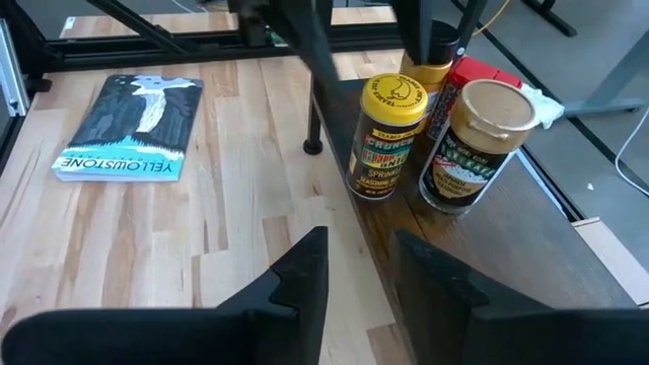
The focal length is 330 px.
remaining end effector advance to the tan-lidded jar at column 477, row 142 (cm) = 14.1
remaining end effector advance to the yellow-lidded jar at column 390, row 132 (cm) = 15.0
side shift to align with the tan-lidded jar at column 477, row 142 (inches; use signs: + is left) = -3.8
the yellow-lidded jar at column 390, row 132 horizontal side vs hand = right
